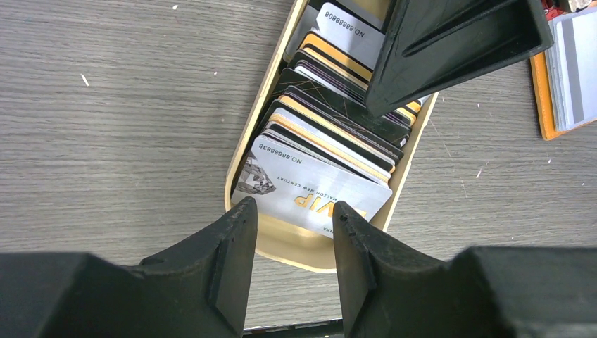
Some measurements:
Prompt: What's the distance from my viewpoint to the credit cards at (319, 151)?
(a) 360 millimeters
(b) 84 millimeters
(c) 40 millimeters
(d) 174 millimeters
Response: d

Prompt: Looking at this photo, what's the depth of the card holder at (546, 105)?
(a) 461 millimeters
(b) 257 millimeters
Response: b

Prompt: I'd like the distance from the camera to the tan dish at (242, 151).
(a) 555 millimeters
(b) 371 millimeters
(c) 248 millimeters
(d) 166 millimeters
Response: d

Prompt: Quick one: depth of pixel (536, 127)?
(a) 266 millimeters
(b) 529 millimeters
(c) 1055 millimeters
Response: a

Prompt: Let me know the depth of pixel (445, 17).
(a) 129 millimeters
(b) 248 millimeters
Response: a

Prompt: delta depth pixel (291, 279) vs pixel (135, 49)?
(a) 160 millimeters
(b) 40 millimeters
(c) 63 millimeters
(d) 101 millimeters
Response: b

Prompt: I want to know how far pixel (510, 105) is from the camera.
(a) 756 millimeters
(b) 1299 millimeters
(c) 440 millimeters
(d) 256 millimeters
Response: d

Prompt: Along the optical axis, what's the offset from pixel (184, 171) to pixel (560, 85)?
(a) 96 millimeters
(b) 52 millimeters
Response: b

